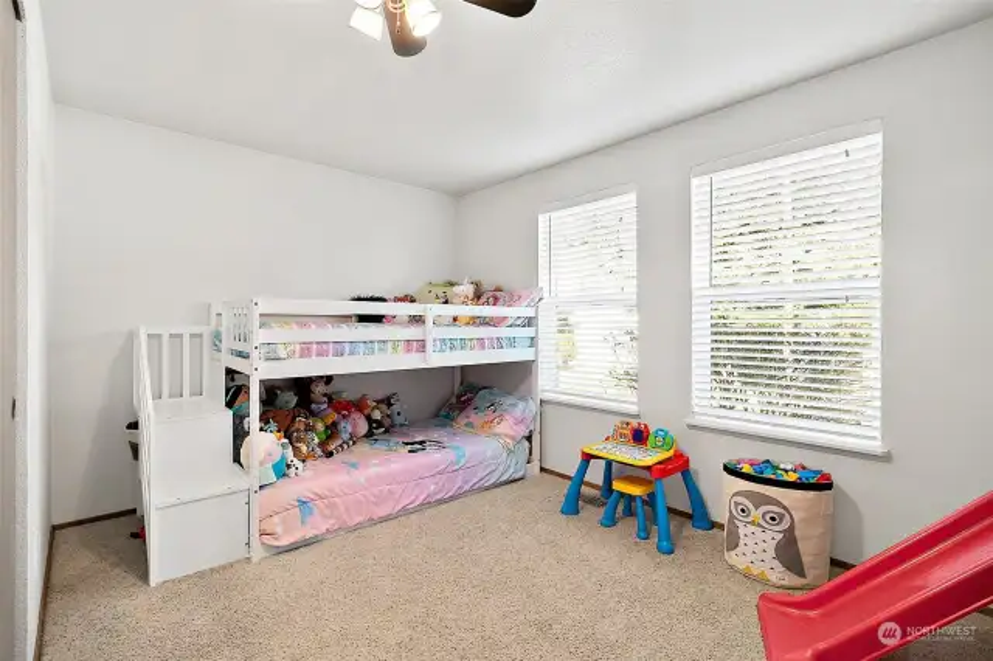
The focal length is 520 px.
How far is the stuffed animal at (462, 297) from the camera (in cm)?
414.1
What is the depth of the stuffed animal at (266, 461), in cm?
263.7
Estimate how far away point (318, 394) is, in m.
3.586
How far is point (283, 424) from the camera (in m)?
3.231
